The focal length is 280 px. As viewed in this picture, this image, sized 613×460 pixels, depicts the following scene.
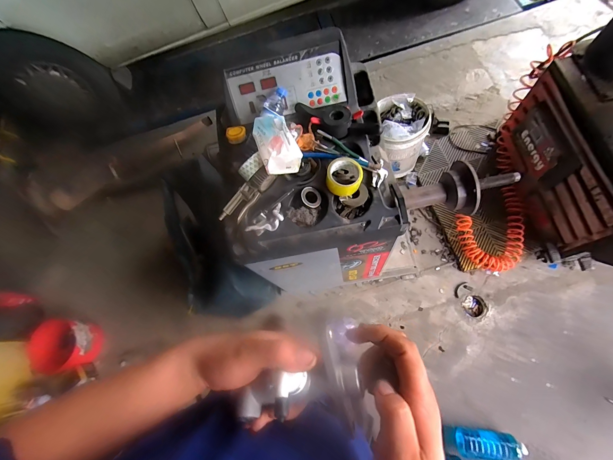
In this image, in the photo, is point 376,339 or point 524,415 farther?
point 524,415

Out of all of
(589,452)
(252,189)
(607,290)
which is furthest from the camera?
(607,290)

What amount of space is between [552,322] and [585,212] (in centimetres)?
48.2

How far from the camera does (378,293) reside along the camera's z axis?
4.426 feet

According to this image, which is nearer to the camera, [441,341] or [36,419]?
[36,419]

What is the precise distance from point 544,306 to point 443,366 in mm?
515

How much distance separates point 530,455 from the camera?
1002 millimetres

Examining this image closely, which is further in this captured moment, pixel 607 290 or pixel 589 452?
pixel 607 290

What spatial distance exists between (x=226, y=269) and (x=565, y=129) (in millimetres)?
1499

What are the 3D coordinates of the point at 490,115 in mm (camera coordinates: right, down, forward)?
(1109, -688, 1670)

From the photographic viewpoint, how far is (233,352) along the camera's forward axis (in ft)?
0.869

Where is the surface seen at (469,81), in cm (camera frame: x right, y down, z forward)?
(105.5, -95.8, 179.4)

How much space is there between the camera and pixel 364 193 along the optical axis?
2.394 feet

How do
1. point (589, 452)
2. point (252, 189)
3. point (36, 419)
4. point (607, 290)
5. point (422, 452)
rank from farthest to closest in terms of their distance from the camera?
point (607, 290) > point (589, 452) > point (252, 189) > point (36, 419) > point (422, 452)

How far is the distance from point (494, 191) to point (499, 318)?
61.6 cm

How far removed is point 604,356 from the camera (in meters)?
1.126

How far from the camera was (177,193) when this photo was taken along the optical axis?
47.73 inches

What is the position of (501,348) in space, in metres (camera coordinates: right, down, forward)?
(0.853, 0.517, 1.211)

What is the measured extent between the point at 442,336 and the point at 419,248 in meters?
0.416

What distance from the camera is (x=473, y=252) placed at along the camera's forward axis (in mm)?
1325

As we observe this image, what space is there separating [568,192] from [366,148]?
1.030m

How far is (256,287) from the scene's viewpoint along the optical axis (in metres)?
1.110

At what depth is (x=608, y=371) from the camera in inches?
43.45
